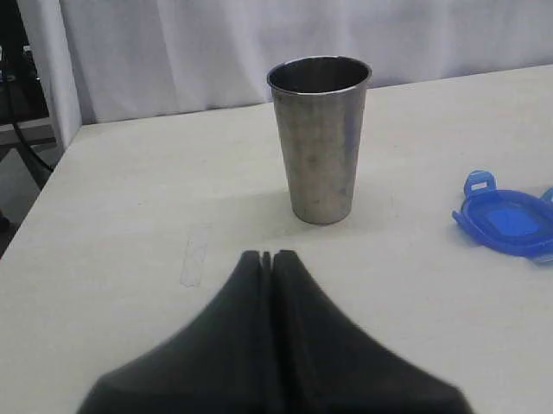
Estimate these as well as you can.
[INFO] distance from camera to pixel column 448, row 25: 65.7 centimeters
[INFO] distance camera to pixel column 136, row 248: 41.9 centimeters
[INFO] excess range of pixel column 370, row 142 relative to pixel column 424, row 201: 11.1 centimeters
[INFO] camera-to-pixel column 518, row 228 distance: 38.6 centimeters
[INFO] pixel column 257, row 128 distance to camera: 61.2 centimeters
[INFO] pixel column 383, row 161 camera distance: 50.3 centimeters
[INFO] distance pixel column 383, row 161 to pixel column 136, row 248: 29.1 centimeters
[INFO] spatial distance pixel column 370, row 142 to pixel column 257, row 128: 16.5 centimeters
